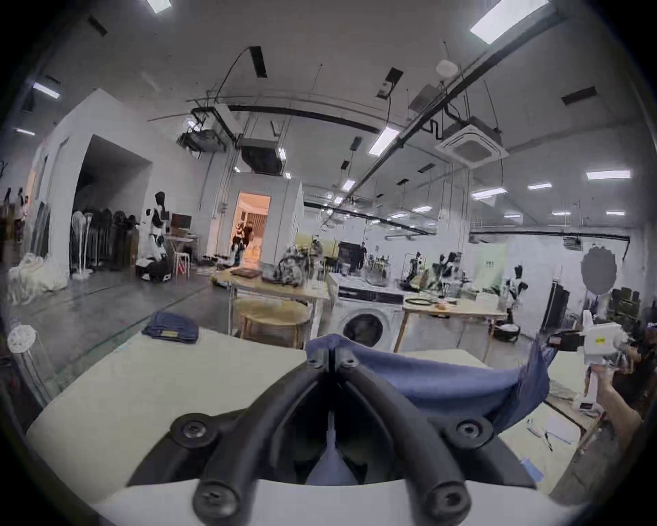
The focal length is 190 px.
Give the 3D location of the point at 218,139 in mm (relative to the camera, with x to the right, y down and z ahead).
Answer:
(-3065, -3449, 4164)

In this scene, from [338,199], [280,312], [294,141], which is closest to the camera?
[280,312]

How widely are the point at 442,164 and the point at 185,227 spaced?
9.034 m

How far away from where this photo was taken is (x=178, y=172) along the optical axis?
381.0cm

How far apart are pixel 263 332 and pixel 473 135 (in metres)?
4.094

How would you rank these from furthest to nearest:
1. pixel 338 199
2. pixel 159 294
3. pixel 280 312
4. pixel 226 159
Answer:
1. pixel 338 199
2. pixel 226 159
3. pixel 159 294
4. pixel 280 312

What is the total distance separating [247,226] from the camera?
19.722 ft

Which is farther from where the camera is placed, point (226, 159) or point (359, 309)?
point (226, 159)

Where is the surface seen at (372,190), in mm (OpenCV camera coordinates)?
(2111, -3535, 8876)

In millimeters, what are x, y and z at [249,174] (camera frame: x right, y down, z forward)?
(-2651, -2984, 5731)

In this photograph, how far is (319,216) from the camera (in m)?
8.572

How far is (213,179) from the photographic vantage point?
194.33 inches

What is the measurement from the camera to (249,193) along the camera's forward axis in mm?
5840

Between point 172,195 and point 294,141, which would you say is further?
point 294,141

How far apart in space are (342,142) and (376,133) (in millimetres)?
3814

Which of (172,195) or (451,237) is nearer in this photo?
(172,195)

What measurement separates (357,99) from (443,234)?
5212 millimetres

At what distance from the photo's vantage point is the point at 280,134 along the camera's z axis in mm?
6469

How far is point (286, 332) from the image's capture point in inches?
88.32

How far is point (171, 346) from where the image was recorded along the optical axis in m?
0.616

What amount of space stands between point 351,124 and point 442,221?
4866 mm

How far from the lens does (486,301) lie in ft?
6.653

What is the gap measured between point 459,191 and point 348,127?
181.32 inches
